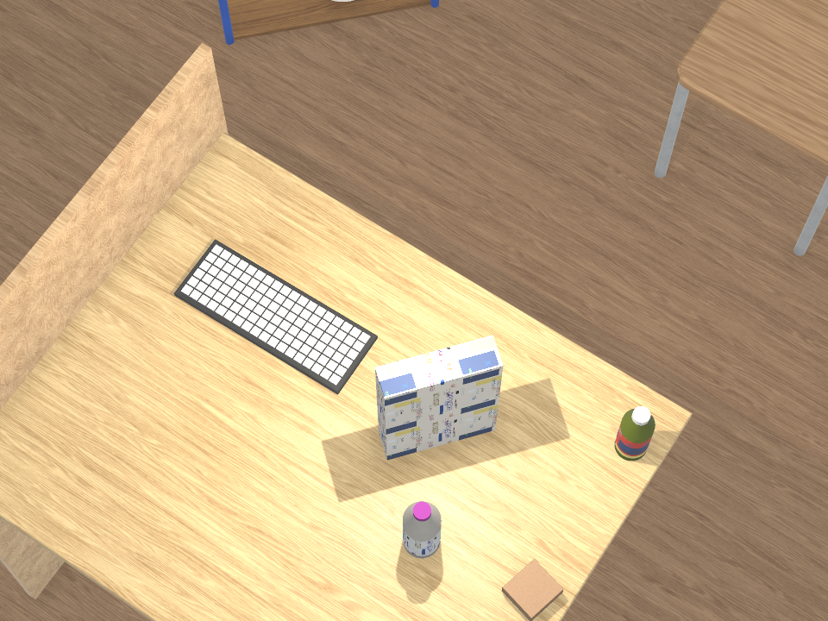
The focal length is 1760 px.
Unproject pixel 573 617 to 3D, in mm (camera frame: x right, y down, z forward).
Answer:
(347, 667, 3825)

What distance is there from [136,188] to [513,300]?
4.068 ft

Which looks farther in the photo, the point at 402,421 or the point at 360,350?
the point at 360,350

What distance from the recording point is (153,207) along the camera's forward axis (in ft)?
10.667

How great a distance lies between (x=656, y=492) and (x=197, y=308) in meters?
1.260

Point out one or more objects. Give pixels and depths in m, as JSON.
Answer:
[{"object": "keyboard", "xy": [276, 316], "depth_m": 3.184}]

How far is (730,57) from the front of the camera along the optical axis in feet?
12.631

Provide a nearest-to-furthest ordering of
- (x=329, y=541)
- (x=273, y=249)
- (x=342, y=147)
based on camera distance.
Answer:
1. (x=329, y=541)
2. (x=273, y=249)
3. (x=342, y=147)

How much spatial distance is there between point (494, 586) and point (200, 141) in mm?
987

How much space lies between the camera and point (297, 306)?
3.192m

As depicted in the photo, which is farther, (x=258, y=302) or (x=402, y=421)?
(x=258, y=302)

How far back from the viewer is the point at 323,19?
441.3 cm

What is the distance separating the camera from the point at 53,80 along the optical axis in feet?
14.295

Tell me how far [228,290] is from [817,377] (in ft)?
5.014

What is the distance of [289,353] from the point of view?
3156 millimetres

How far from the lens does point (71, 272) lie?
121.38 inches

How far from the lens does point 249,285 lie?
321.0 centimetres

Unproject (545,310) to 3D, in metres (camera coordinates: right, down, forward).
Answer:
(0.307, -0.001, 4.113)
